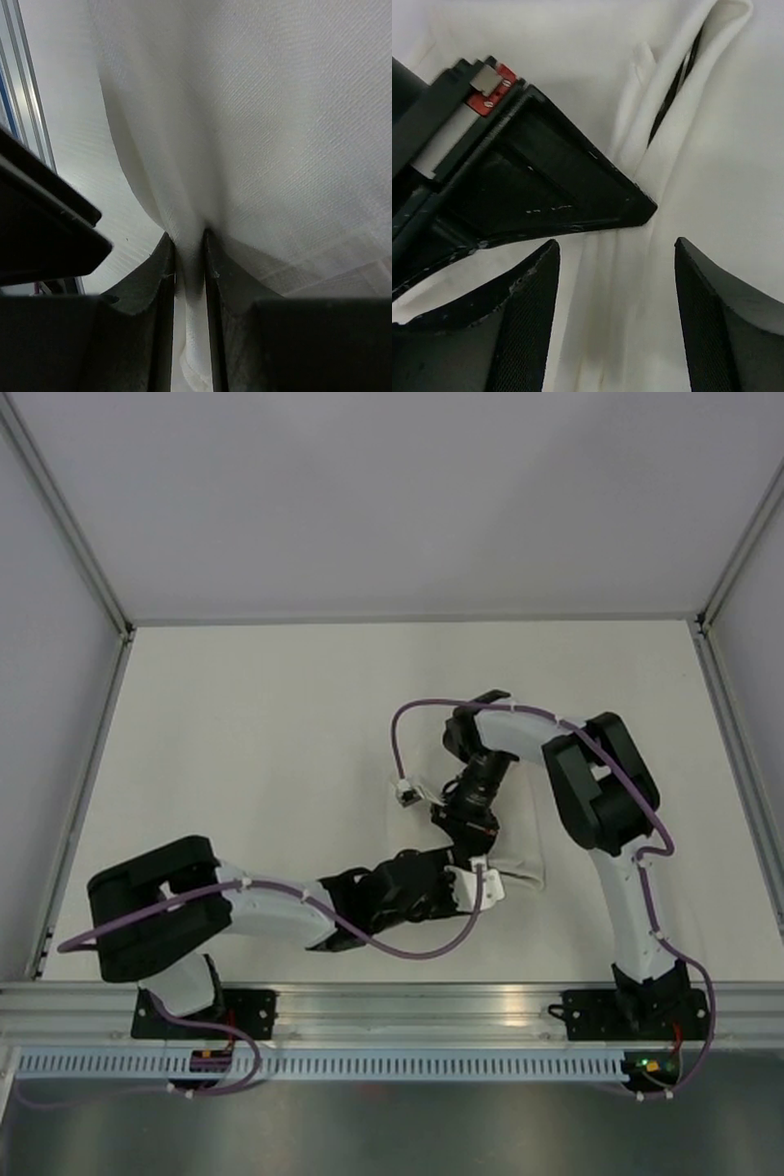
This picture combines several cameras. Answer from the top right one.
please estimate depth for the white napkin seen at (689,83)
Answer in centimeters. Roughly 19.0 centimeters
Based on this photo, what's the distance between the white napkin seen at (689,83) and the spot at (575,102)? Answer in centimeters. Roughly 7.3 centimeters
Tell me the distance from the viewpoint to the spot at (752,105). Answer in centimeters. Roughly 17.8 centimeters
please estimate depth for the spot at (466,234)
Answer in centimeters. Roughly 14.9 centimeters
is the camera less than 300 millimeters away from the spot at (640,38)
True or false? True
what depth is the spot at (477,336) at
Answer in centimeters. Roughly 6.6 centimeters
